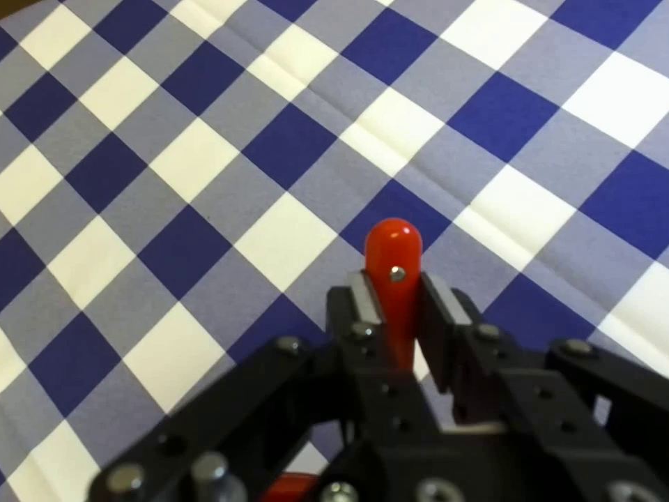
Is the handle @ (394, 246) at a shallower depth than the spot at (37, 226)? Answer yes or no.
yes
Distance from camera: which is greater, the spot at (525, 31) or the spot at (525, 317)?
the spot at (525, 31)
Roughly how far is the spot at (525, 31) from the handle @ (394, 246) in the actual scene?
around 21.9 centimetres
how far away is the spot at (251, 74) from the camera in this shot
around 33.4 centimetres
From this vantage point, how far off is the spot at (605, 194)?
around 27.2 centimetres
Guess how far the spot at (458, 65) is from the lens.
around 31.1 centimetres
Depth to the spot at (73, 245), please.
around 31.3 centimetres
